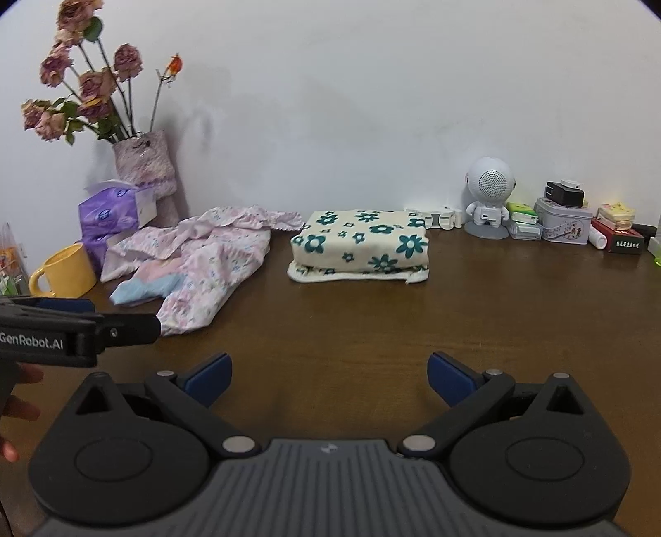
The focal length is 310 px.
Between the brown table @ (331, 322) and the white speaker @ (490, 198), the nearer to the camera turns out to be the brown table.
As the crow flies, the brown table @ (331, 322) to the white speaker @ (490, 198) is 35 cm.
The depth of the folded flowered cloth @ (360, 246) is 36 cm.
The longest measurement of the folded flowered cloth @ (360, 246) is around 16 cm.
